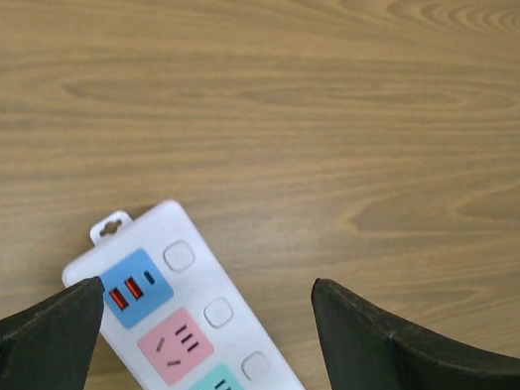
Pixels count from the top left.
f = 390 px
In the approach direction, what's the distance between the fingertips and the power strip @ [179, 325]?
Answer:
24 millimeters
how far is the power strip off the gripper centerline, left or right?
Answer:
20 millimeters to the left
